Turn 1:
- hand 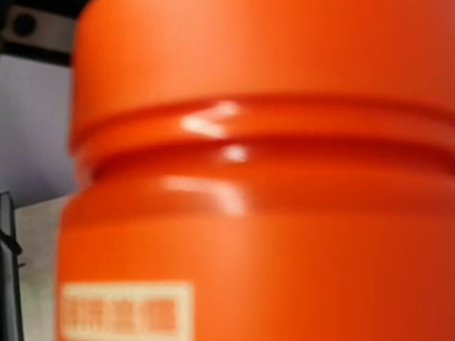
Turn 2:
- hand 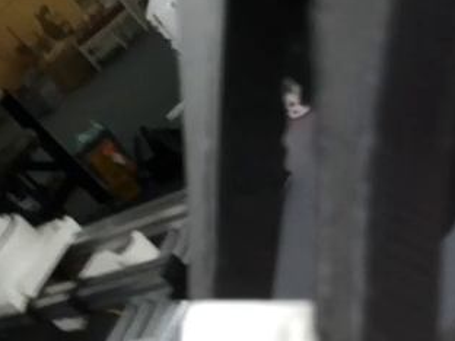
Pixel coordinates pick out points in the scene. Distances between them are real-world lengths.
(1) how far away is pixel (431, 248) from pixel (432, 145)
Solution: Measured point to point, pixel (432, 145) and pixel (431, 248) are 1.0 cm apart.
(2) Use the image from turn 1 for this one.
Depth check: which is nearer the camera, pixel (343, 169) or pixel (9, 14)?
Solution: Of pixel (343, 169) and pixel (9, 14), the shallower in depth is pixel (343, 169).
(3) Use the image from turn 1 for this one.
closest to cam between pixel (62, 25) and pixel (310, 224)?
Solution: For pixel (62, 25) versus pixel (310, 224), closer to the camera is pixel (310, 224).
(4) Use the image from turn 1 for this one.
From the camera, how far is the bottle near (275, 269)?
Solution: The range from the camera to the bottle near (275, 269) is 4.9 cm.
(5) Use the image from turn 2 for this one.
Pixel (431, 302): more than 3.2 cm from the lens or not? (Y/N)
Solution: Y
